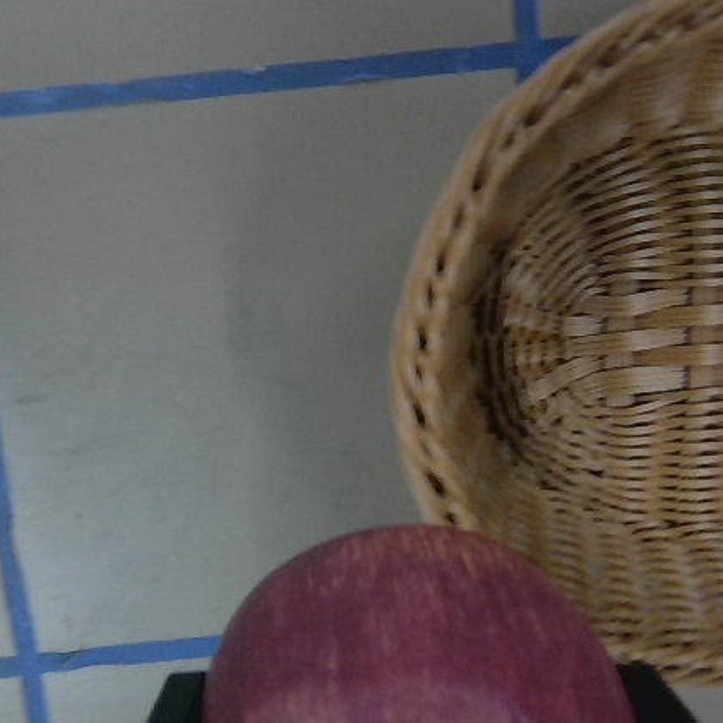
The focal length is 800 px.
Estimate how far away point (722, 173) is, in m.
0.318
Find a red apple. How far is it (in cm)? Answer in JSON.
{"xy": [403, 675], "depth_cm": 11.6}
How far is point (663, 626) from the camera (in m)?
0.299
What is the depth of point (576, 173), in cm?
31.5
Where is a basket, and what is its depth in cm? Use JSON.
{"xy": [643, 355], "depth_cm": 32.8}
